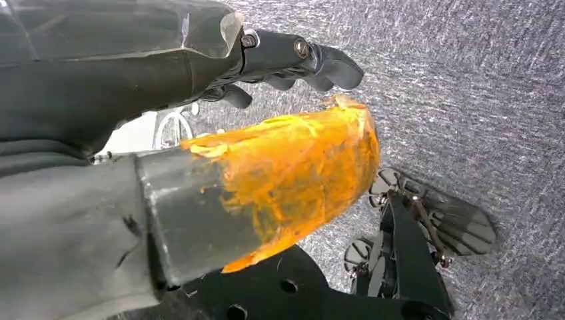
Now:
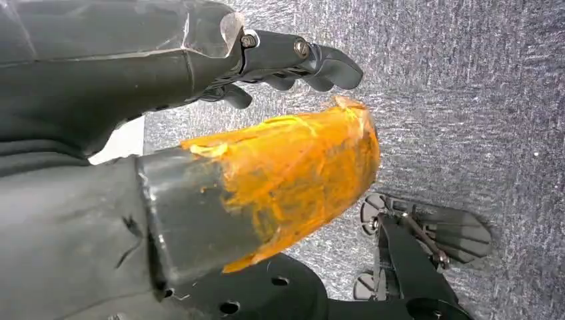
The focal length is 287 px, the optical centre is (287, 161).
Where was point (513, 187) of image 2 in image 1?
[536, 195]
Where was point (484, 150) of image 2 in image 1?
[520, 151]
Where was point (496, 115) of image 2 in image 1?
[546, 117]
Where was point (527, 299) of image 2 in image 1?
[510, 300]
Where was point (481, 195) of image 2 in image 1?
[499, 196]
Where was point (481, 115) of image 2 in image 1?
[530, 114]
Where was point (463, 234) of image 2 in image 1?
[468, 229]
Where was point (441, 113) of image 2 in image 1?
[485, 102]
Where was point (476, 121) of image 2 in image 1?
[522, 119]
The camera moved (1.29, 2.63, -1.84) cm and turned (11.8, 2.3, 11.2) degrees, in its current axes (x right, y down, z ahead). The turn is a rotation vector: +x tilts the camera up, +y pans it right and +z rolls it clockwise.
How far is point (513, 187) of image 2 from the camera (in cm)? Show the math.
Match in image 1: (536, 195)
Lens distortion: small
With the camera's turn undone = (536, 195) rotated by (-11.8, -2.3, -11.2) degrees = (531, 206)
Shift in y = 206 - 187 = 19 px
Pixels from centre = 206 - 161 = 45 px
Depth = (focal length · move down - pixels from centre · move ahead) / shift = (287 · 2.63 - 45 · (-1.84)) / 19 = (754.81 - (-82.8)) / 19 = 837.61 / 19 = 44.1 cm
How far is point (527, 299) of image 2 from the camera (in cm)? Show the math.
Match in image 1: (510, 300)
Lens distortion: small
With the camera's turn undone = (510, 300) rotated by (-11.8, -2.3, -11.2) degrees = (546, 323)
Shift in y = 323 - 299 = 24 px
Pixels from centre = 323 - 161 = 162 px
Depth = (focal length · move down - pixels from centre · move ahead) / shift = (287 · 2.63 - 162 · (-1.84)) / 24 = (754.81 - (-298.08)) / 24 = 1052.89 / 24 = 43.9 cm
